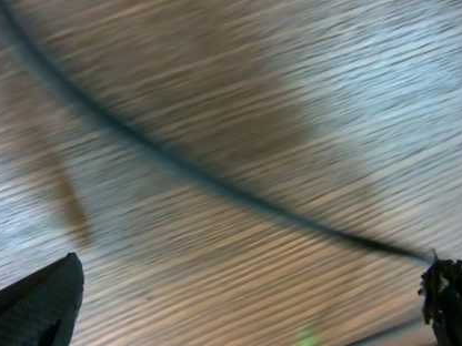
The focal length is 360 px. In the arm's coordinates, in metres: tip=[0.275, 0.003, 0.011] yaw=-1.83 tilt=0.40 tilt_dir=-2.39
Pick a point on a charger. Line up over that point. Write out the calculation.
Charger: at (182, 163)
Spot straight below the gripper: (229, 209)
Offset right in the image ≈ -0.012 m
Offset up in the image ≈ 0.022 m
Image right, in the arm's axes = (cos(yaw), sin(yaw)) = (cos(-1.83), sin(-1.83)) = (-0.256, -0.967)
Image up, in the arm's axes = (-sin(yaw), cos(yaw)) = (0.967, -0.256)
Move = offset right × image right + offset up × image up = -0.012 × (-0.256, -0.967) + 0.022 × (0.967, -0.256) = (0.024, 0.006) m
New position = tip + move = (0.275, 0.003) + (0.024, 0.006) = (0.299, 0.009) m
Distance to move = √(0.024² + 0.006²) = 0.025 m
Lined up before moving (within 0.02 m)? 0.025 ≥ 0.02, so no
